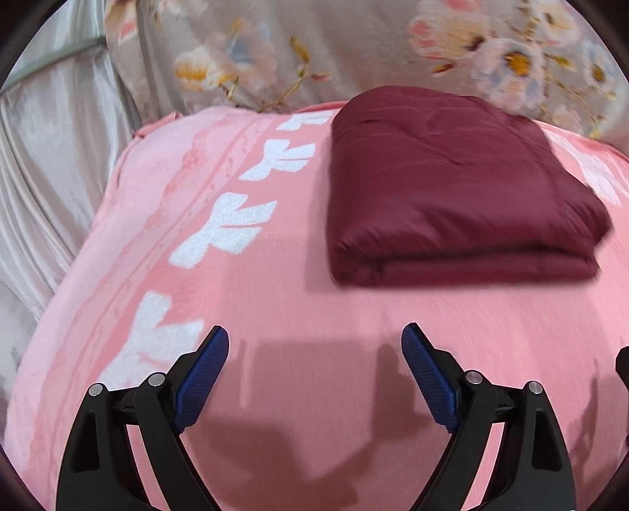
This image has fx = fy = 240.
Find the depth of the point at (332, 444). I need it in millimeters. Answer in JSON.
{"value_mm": 91}

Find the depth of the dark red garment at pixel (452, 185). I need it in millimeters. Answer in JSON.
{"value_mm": 115}

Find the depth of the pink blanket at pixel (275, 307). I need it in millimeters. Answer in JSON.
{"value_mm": 154}

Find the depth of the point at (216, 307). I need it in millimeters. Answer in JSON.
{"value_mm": 162}

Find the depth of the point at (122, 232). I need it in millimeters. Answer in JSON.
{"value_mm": 276}

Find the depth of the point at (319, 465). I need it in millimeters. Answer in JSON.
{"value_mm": 84}

